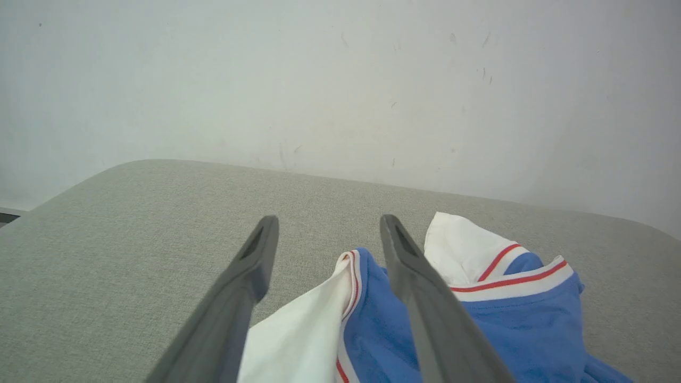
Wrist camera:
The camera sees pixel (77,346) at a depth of 17.8 cm.
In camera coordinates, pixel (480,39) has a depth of 47.7 cm.
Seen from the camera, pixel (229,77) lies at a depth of 53.7 cm.
